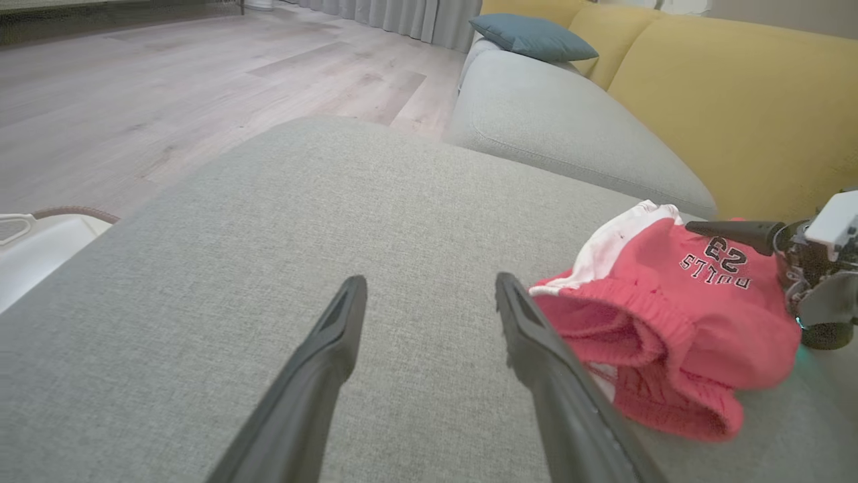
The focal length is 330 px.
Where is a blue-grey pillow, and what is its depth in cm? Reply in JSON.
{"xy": [528, 35], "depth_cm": 143.3}
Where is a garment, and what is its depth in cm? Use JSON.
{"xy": [665, 312], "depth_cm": 14.5}
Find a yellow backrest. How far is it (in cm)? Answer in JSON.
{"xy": [740, 89], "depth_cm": 71.3}
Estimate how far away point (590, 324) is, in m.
0.172
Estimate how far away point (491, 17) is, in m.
1.596
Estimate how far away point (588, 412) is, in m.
0.062
